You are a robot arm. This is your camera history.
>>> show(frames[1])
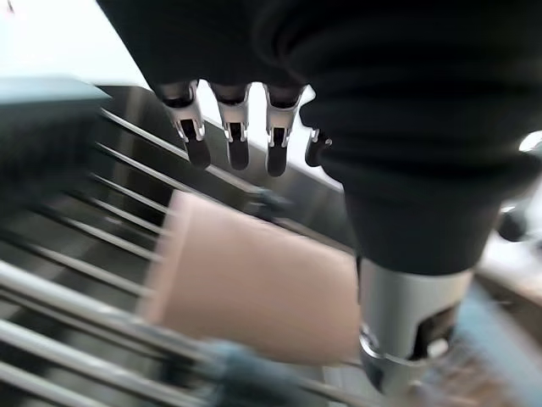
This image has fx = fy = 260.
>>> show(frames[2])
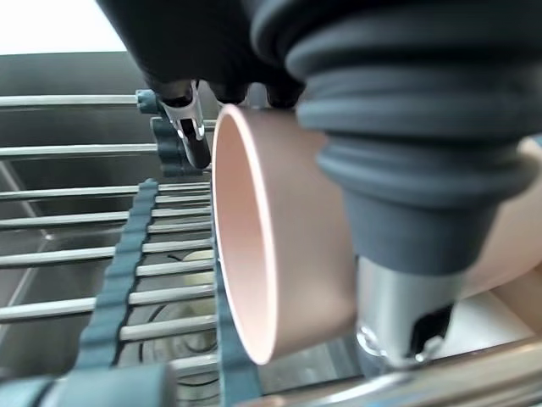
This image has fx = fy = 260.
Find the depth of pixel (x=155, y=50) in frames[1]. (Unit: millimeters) 79mm
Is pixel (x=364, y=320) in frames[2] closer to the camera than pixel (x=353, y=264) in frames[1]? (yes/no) yes
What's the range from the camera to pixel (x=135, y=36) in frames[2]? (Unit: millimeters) 71mm
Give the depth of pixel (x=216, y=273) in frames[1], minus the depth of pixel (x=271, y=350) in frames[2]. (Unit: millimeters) 53mm
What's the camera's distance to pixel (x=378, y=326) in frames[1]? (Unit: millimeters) 73mm
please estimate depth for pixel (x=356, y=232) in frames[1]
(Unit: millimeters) 66mm
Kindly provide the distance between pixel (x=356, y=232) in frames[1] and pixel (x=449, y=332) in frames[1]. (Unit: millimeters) 41mm
